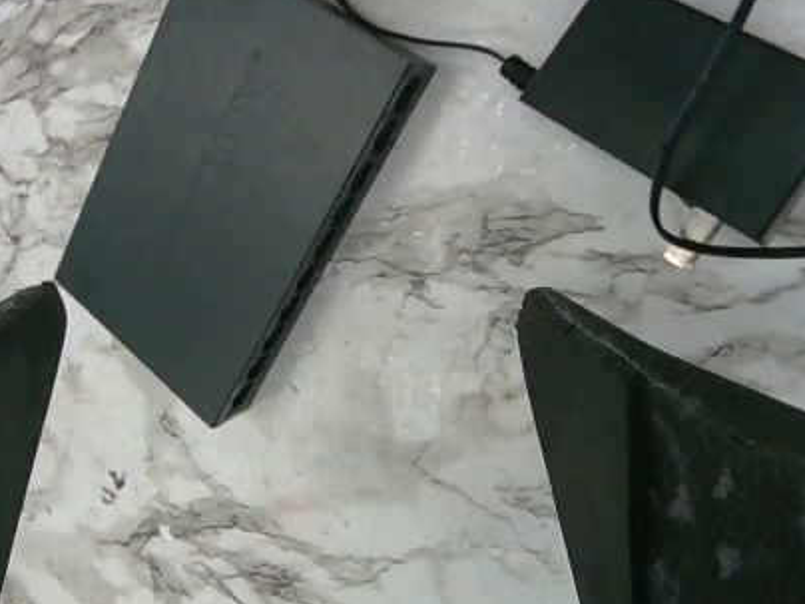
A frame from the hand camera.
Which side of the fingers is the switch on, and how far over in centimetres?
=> 2.5 centimetres to the left
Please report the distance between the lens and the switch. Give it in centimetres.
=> 28.6 centimetres
